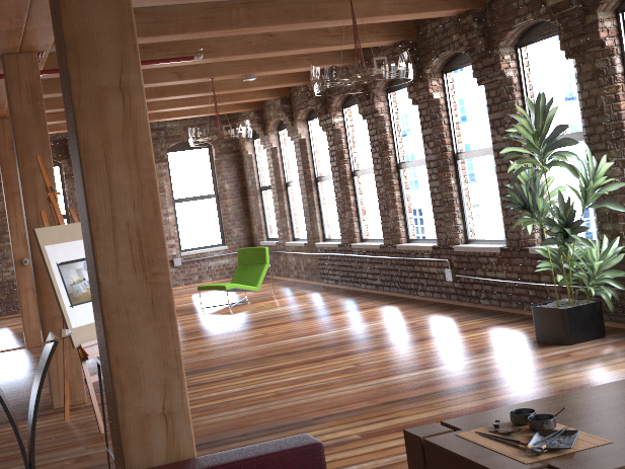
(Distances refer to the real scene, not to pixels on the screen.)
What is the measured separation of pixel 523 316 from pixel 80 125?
671 centimetres

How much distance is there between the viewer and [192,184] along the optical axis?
695 inches

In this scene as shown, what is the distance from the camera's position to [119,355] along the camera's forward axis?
11.3ft

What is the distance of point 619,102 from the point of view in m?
7.76

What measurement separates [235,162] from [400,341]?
9661 millimetres

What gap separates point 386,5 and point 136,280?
595 centimetres

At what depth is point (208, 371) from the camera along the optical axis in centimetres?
847

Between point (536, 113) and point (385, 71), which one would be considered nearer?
point (385, 71)

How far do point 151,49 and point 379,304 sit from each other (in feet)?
14.4

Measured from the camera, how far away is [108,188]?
11.3ft

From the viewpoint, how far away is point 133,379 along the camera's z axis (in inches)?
137

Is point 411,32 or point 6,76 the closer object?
point 6,76

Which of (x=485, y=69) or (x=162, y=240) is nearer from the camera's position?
(x=162, y=240)

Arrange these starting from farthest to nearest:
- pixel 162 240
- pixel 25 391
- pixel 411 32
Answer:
pixel 411 32, pixel 25 391, pixel 162 240

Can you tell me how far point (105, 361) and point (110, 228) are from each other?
53 centimetres

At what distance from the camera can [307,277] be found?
15249mm

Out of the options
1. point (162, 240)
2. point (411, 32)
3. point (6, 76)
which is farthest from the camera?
point (411, 32)

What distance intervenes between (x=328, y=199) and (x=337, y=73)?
7468 mm

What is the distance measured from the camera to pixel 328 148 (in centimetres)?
1353

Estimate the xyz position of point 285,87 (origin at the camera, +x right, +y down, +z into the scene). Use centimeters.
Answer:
(-45, -239, 1457)

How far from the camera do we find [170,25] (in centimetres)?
797

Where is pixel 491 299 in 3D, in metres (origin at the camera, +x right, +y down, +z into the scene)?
(1.93, 0.70, 9.96)

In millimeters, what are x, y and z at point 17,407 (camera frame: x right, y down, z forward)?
(-2633, 1551, 7882)
